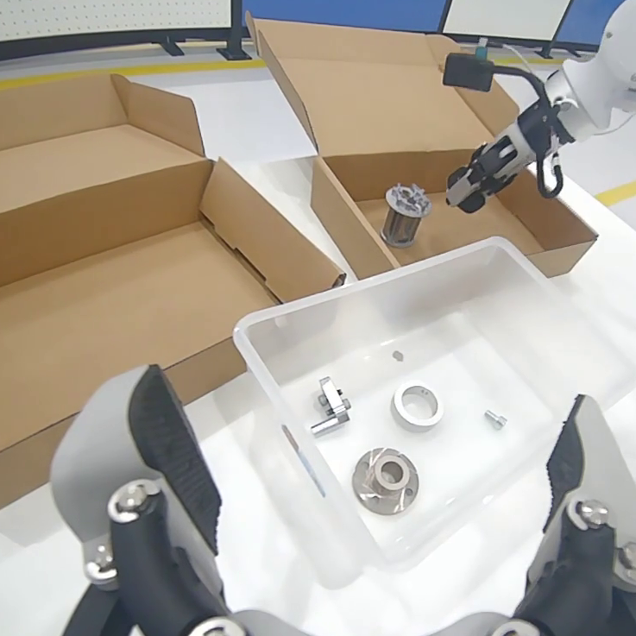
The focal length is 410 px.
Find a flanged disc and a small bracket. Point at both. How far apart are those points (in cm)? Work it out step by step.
Flanged disc: pixel (387, 481), depth ≈ 35.1 cm
Small bracket: pixel (331, 411), depth ≈ 37.0 cm
Offset in the image plane ≈ 7.6 cm
Depth offset = 37.0 - 35.1 = 1.9 cm
Straight-line distance = √(offset in the image plane² + depth offset²) = √(7.6² + 1.9²) = 7.8 cm
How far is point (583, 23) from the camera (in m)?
3.20
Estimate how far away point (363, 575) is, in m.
0.31
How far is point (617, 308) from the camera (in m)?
0.57
